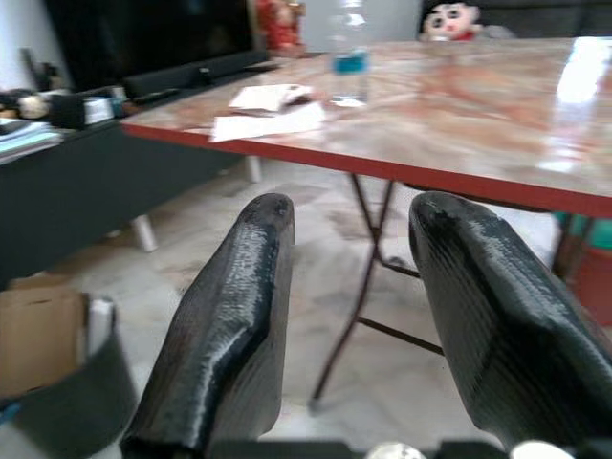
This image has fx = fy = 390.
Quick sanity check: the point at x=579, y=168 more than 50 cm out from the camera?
No.
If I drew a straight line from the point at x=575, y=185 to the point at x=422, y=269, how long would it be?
27.2 cm.
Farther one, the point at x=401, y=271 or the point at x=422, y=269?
The point at x=401, y=271.
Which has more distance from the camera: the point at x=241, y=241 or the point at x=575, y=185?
The point at x=575, y=185.
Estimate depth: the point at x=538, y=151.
34.3 cm.
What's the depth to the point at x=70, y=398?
78.8 cm.
